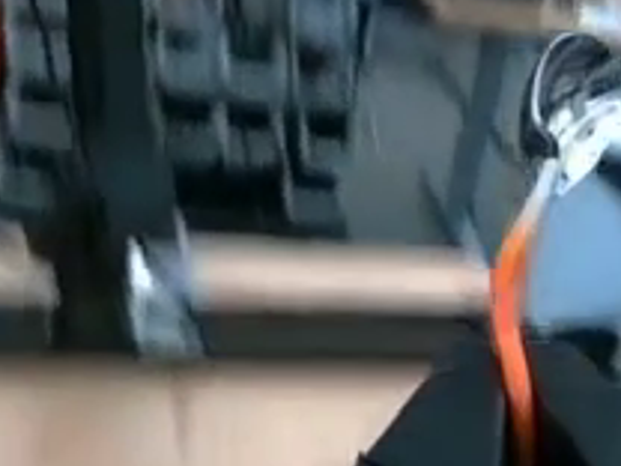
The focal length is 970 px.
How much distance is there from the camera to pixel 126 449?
677mm

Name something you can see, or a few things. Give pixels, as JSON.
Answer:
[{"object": "thin orange-handled utensil", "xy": [503, 318]}]

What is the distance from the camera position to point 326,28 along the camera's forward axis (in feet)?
7.793

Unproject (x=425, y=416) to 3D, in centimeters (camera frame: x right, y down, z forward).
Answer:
(1.0, 1.6, 8.3)

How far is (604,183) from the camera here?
228.1 centimetres

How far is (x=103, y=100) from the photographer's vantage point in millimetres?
660

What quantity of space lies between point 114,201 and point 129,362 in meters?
0.142

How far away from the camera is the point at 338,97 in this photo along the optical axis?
8.060ft

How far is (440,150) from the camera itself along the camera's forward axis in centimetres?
341.6

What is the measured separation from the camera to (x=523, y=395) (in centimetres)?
8.9

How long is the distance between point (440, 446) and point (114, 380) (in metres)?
0.686

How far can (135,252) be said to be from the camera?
2.455ft

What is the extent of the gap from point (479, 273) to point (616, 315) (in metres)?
1.643

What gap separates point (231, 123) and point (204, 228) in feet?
0.908

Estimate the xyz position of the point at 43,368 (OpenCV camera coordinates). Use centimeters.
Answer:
(-19.5, 10.0, 74.1)
